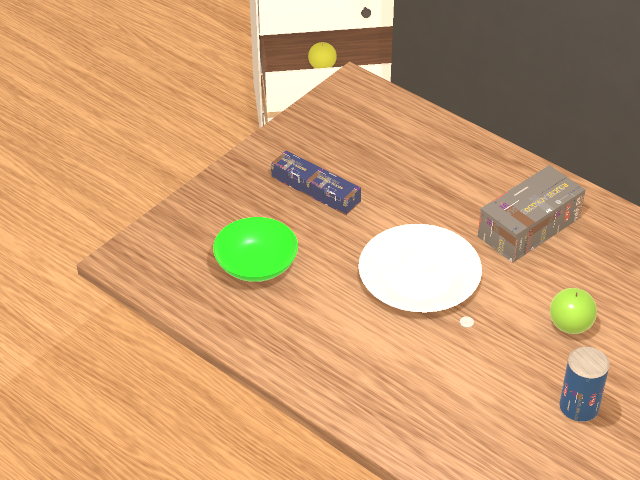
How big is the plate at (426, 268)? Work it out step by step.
Physical size: about 22.3 cm
Endpoints: (359, 268), (481, 268)
Size in pixels = 481 - 359 = 122 px
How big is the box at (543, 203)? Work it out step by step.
Physical size: about 20.4 cm
Endpoints: (486, 242), (575, 183)
Size in pixels = sqrt((575 - 486)^2 + (242 - 183)^2) = 107 px
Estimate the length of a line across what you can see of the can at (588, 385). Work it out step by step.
Physical size: about 6.2 cm
Endpoints: (564, 380), (603, 388)
Size in pixels = sqrt((603 - 564)^2 + (388 - 380)^2) = 40 px
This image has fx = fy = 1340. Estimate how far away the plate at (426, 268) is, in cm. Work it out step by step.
Depth = focal length * physical size / size in pixels = 1340 * 22.3 / 122 = 244.9 cm
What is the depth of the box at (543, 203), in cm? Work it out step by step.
Depth = focal length * physical size / size in pixels = 1340 * 20.4 / 107 = 255.5 cm
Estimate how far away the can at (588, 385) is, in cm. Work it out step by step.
Depth = focal length * physical size / size in pixels = 1340 * 6.2 / 40 = 207.7 cm
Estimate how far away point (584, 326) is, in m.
2.314
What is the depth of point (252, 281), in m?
2.419
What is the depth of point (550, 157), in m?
2.918
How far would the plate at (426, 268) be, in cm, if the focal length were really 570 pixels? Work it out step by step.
Depth = focal length * physical size / size in pixels = 570 * 22.3 / 122 = 104.2 cm
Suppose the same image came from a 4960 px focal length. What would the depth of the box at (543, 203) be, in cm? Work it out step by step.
Depth = focal length * physical size / size in pixels = 4960 * 20.4 / 107 = 945.6 cm
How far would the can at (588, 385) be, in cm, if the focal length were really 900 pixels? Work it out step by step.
Depth = focal length * physical size / size in pixels = 900 * 6.2 / 40 = 139.5 cm
